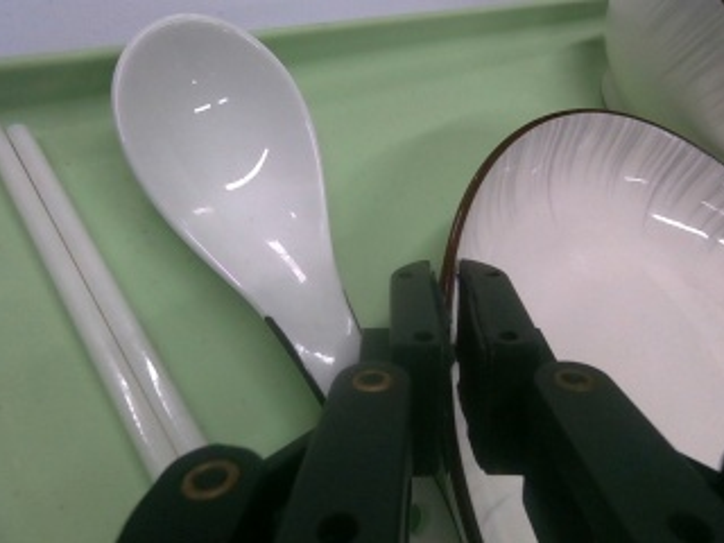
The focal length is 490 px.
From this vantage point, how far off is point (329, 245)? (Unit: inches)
4.6 inches
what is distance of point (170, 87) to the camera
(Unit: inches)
4.3 inches
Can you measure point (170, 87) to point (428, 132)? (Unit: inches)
3.2 inches
